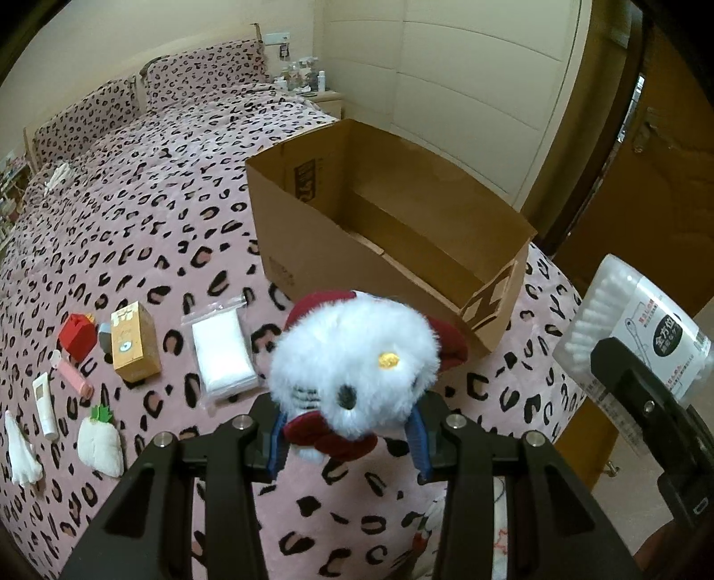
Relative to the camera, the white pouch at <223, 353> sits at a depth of 254 millimetres.
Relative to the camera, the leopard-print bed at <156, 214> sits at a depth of 408 millimetres.
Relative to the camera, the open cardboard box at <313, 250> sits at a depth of 207 millimetres.
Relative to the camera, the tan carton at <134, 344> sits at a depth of 226 millimetres.
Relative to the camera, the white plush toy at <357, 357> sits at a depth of 75 millimetres.
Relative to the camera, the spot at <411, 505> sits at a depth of 226 millimetres.
